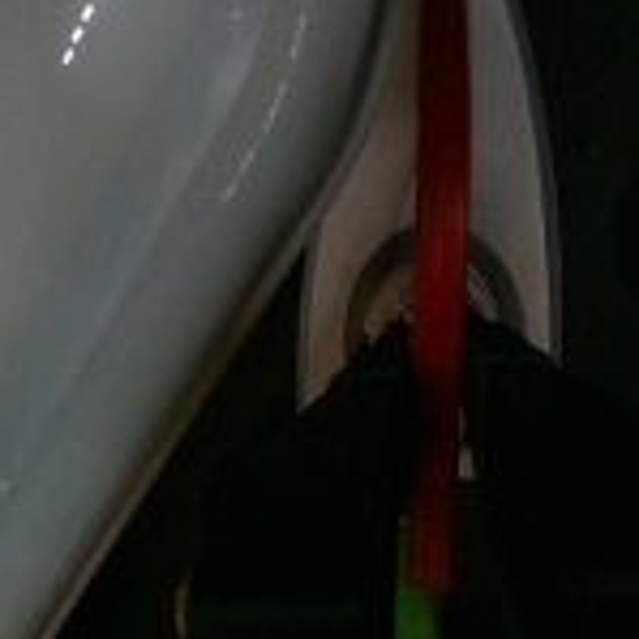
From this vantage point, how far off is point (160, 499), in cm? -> 24 centimeters.
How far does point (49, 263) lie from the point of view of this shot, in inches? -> 9 inches.
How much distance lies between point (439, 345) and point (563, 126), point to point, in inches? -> 4 inches.
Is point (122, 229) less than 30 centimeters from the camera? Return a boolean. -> True
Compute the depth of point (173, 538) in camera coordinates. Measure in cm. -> 24 centimeters.
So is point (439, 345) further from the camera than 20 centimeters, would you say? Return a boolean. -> False
